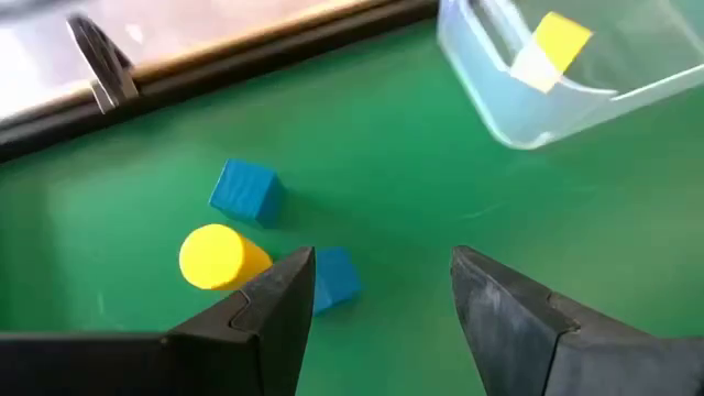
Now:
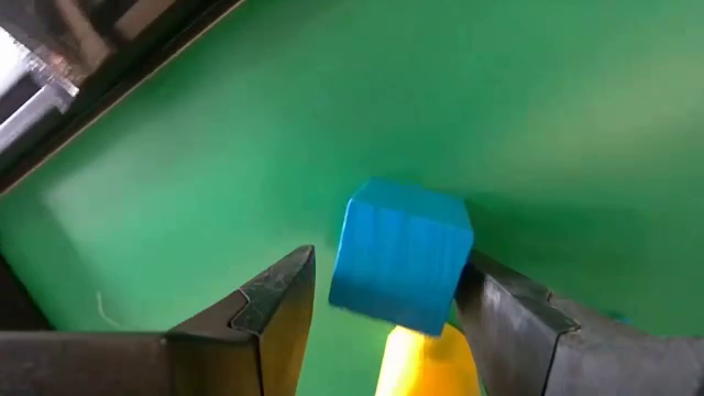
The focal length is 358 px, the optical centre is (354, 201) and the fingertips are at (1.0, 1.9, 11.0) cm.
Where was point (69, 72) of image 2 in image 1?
[113, 94]
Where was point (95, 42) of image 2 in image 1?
[129, 87]
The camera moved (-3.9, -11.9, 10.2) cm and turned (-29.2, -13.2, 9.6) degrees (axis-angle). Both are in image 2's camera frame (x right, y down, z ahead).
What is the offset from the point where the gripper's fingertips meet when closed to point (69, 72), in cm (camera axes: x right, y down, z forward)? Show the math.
Same point in image 1: (113, 94)
Lens distortion: small
Corrected for the turn = (113, 94) rotated by (29.2, 13.2, -9.6) degrees = (137, -78)
Shift in y = -78 − 72 = -150 px
Pixels from centre = -78 − 201 = -279 px
Depth = (focal length × move down − pixels from centre × move ahead) / shift = (358 × (-11.9) − (-279) × 10.2) / (-150) = (-4260.2 − (-2845.8)) / (-150) = -1414.4 / (-150) = 9.4 cm
Right of the camera = (x − centre x) × depth / focal length = (69 − 354) × 9.4 / 358 = -7.5 cm
Down from the camera = (y − centre y) × depth / focal length = (72 − 201) × 9.4 / 358 = -3.4 cm
From the fingertips = (right, down, depth) − fingertips = (-7.5, -3.4, 9.4) − (1.0, 1.9, 11.0) = (-8.5, -5.3, -1.6) cm
If I closed now, would that point be between the fingertips? no
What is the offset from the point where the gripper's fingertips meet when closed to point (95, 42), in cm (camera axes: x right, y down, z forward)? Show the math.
Same point in image 1: (129, 87)
Lens distortion: small
Corrected for the turn = (129, 87) rotated by (29.2, 13.2, -9.6) degrees = (148, -93)
Shift in y = -93 − 42 = -135 px
Pixels from centre = -93 − 201 = -294 px
Depth = (focal length × move down − pixels from centre × move ahead) / shift = (358 × (-11.9) − (-294) × 10.2) / (-135) = (-4260.2 − (-2998.8)) / (-135) = -1261.4 / (-135) = 9.3 cm
Right of the camera ≈ -6.9 cm
Down from the camera ≈ -4.2 cm
From the fingertips = (right, down, depth) − fingertips = (-6.9, -4.2, 9.3) − (1.0, 1.9, 11.0) = (-7.9, -6.1, -1.7) cm
If I closed now, would that point be between the fingertips? no
